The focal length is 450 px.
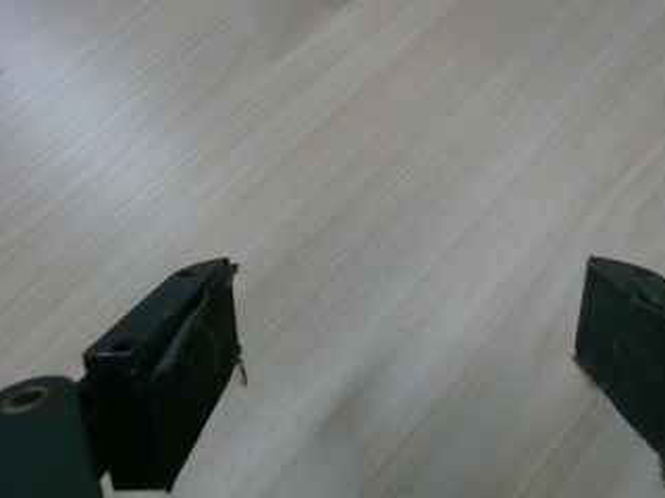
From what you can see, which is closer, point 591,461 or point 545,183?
point 591,461

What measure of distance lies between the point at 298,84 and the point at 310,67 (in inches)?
0.45

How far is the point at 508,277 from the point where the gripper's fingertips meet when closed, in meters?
0.04

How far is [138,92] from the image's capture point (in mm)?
236

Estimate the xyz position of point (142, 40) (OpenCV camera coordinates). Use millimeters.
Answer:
(-105, -116, 260)

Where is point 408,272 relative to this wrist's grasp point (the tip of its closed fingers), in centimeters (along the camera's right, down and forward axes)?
(0.5, 0.0, 3.4)

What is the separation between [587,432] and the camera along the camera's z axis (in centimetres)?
11.1

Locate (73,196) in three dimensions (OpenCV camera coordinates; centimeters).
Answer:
(-11.4, -2.3, 20.9)

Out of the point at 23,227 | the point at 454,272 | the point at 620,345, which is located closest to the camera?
the point at 620,345

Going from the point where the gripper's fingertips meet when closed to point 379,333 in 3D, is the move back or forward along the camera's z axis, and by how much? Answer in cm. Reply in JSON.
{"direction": "forward", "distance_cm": 2.7}

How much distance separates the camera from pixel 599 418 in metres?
0.11

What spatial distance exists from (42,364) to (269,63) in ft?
0.52

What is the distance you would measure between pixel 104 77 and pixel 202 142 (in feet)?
0.29

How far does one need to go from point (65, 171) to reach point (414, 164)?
0.16m

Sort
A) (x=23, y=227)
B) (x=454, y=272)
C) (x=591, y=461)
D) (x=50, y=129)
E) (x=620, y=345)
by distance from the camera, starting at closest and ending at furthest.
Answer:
(x=620, y=345), (x=591, y=461), (x=454, y=272), (x=23, y=227), (x=50, y=129)

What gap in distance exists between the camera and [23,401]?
0.220 ft

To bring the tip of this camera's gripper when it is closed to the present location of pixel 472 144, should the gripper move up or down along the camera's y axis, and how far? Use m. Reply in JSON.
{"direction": "up", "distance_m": 0.047}

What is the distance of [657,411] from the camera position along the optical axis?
0.07 meters

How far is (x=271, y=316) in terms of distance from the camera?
15.3 cm

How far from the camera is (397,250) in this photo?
152 millimetres

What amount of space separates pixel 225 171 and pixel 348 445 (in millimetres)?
119

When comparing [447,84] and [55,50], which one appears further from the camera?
[55,50]

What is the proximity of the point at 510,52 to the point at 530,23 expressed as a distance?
0.77 inches

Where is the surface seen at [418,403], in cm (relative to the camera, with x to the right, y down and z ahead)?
(2.5, 4.4, 12.6)

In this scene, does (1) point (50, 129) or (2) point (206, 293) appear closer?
(2) point (206, 293)

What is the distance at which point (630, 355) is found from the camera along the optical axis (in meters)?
0.08

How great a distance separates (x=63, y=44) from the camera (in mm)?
279
